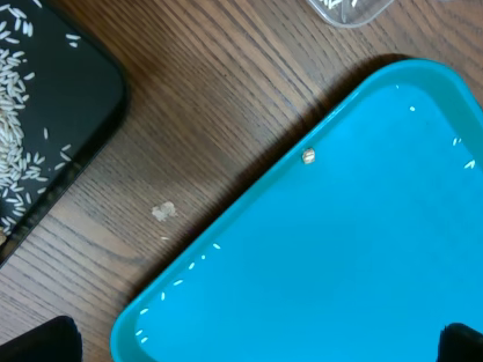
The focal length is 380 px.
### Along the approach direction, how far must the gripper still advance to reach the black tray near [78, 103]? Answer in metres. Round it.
About 0.14 metres.

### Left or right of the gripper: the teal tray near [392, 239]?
Right.

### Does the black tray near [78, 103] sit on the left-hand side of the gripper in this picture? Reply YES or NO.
YES.

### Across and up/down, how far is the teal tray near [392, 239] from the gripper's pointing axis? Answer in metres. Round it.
Right by 0.10 metres, down by 0.07 metres.

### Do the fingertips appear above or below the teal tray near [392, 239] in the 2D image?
Below.

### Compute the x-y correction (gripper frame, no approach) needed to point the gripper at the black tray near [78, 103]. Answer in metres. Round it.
Left by 0.10 metres, up by 0.03 metres.

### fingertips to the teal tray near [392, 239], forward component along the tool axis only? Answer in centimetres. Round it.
About 17 centimetres.

